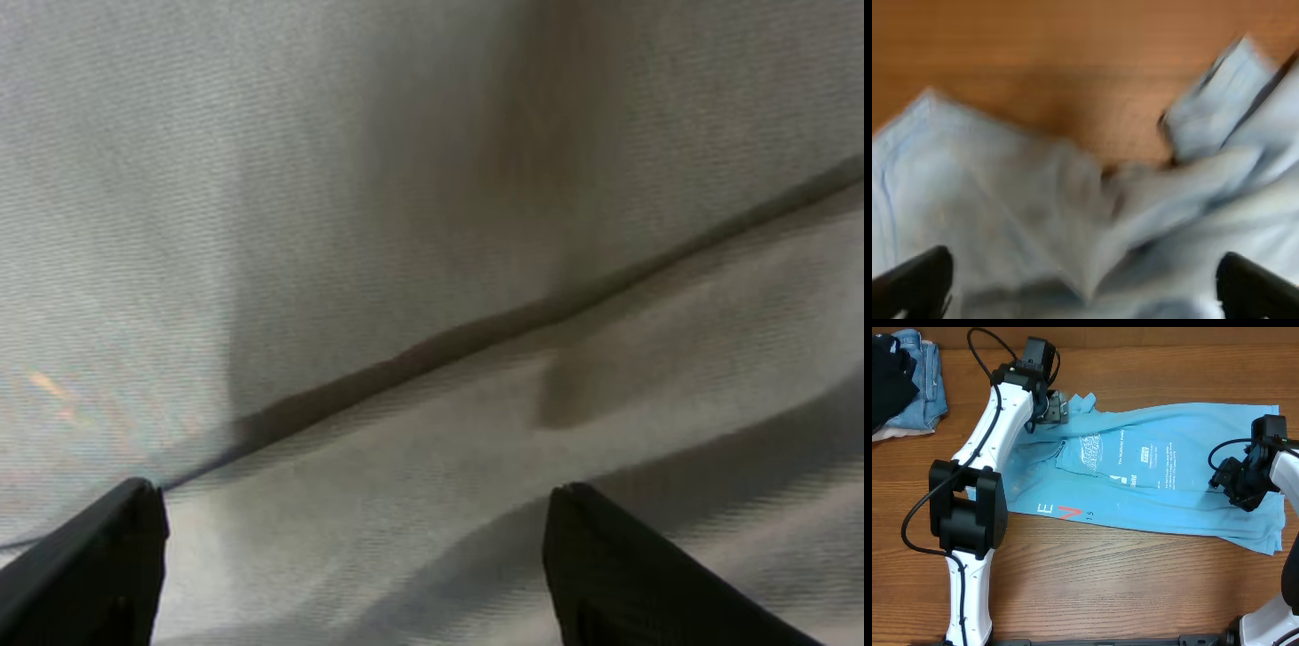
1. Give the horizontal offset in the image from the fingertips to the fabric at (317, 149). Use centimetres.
Left 0.6 cm
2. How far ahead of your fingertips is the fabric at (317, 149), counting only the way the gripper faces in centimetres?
3.0 cm
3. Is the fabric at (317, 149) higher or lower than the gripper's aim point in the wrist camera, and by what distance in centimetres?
Up 4.5 cm
